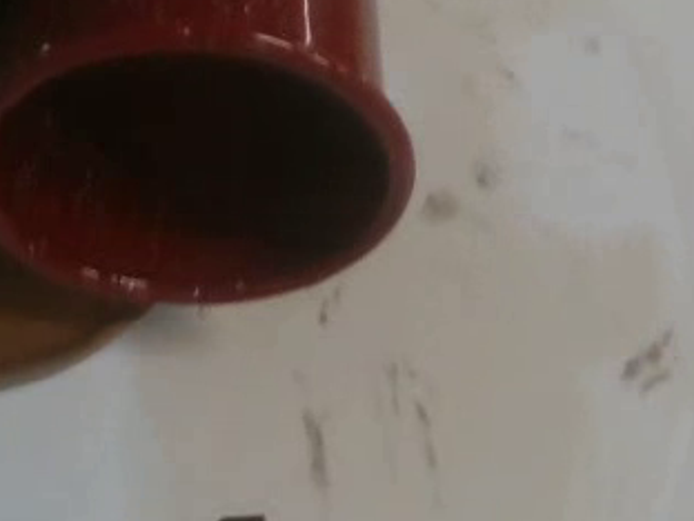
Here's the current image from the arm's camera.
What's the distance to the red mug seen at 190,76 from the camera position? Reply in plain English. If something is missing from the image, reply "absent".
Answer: It's roughly 35.2 cm from the lens.
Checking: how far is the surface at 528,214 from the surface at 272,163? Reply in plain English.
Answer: Approximately 10.9 cm.
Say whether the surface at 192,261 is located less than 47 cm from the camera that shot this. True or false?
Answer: true
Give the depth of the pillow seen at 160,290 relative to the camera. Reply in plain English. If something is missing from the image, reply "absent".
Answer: absent
